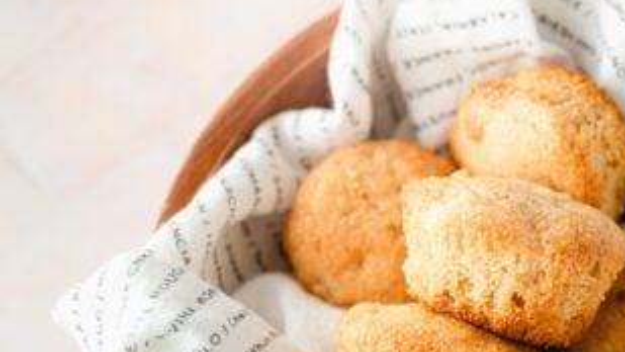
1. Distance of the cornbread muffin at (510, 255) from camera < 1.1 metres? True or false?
True
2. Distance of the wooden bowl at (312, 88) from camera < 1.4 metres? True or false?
True
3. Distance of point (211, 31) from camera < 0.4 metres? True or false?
False
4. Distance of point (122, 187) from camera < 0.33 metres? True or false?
False
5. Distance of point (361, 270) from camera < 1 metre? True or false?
True
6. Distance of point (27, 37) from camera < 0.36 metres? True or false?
False
